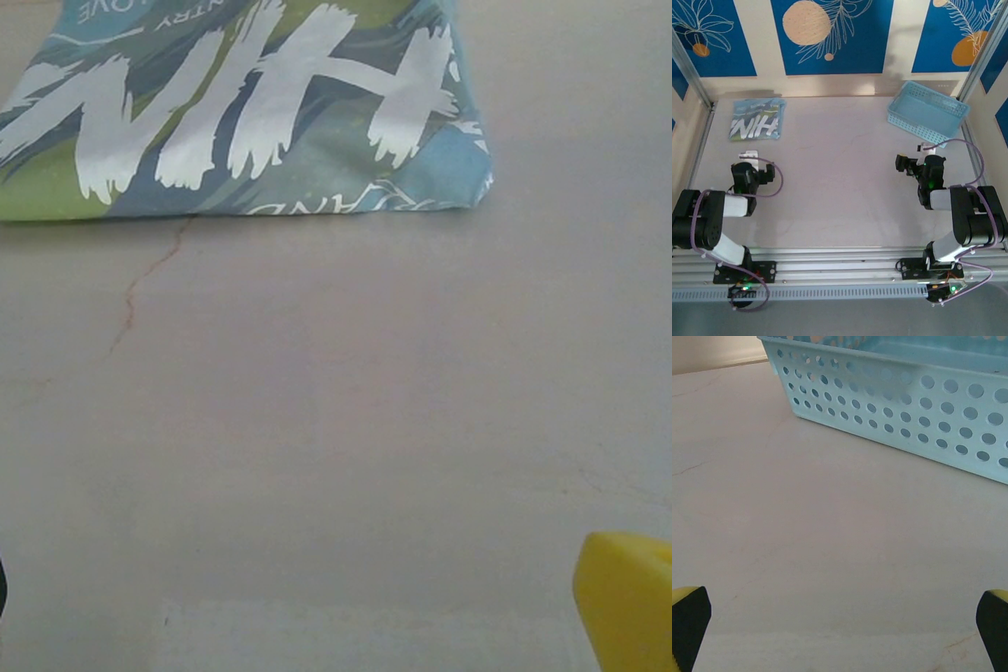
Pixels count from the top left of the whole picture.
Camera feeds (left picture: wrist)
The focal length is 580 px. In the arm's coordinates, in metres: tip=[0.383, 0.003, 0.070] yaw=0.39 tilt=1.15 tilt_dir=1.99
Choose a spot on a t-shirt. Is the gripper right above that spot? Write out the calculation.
T-shirt: pixel (232, 110)
Spot straight below the gripper: (303, 647)
Gap right in the picture ≈ -0.018 m
Gap up in the picture ≈ 0.170 m
Picture right, in the arm's axes = (cos(yaw), sin(yaw)) = (cos(0.39), sin(0.39)) = (0.925, 0.380)
Picture up, in the arm's axes = (-sin(yaw), cos(yaw)) = (-0.380, 0.925)
Move = gap right × picture right + gap up × picture up = -0.018 × (0.925, 0.380) + 0.170 × (-0.380, 0.925) = (-0.081, 0.150) m
New position = tip + move = (0.383, 0.003) + (-0.081, 0.150) = (0.302, 0.153) m
Length of the move = √((-0.081)² + 0.150²) = 0.170 m
Lined up (within 0.02 m)? 0.170 ≥ 0.02, so no
